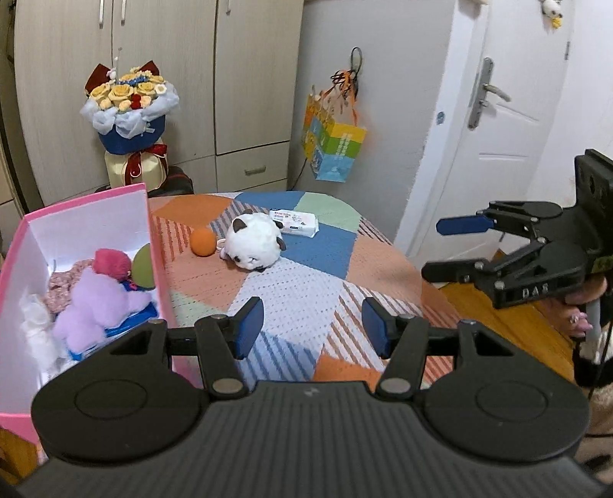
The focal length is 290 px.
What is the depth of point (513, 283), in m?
0.149
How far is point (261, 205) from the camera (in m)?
0.533
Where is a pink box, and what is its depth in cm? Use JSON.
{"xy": [67, 232], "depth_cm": 29.5}
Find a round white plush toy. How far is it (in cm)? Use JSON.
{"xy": [254, 241], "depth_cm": 35.0}
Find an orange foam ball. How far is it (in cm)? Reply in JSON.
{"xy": [203, 241], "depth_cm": 38.5}
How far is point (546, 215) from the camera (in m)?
0.194
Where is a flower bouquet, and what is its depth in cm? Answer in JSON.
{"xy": [128, 108], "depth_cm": 52.6}
